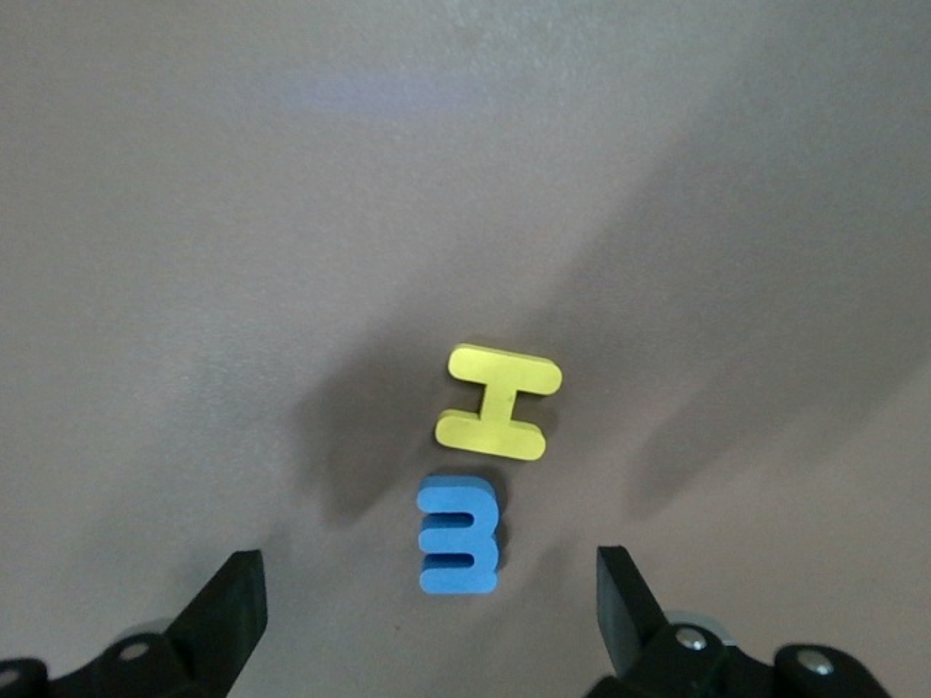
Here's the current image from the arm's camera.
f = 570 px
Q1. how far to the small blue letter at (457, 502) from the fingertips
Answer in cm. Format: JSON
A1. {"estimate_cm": 1.7}

